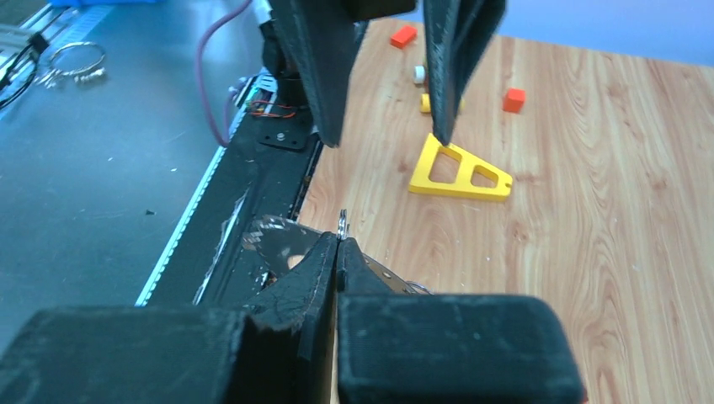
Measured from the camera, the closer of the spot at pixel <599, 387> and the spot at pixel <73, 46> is the spot at pixel <599, 387>.
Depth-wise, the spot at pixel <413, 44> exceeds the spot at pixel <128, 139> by 13.0 centimetres.
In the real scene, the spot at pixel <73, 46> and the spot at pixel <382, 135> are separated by 56.2 centimetres, point to point.
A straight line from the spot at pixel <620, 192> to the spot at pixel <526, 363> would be 57.1 centimetres long.
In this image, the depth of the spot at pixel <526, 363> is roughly 3.0 centimetres.
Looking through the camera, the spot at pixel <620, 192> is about 48.3 centimetres away.
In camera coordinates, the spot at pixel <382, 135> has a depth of 52.9 centimetres.
